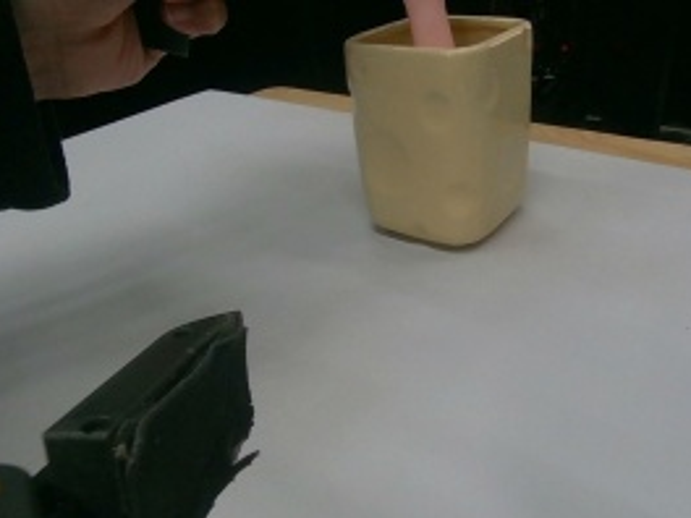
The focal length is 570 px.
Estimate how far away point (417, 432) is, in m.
0.224
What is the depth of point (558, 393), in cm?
23.6
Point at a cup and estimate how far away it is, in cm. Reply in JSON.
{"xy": [441, 98], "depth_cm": 27.6}
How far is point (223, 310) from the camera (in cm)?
30.1
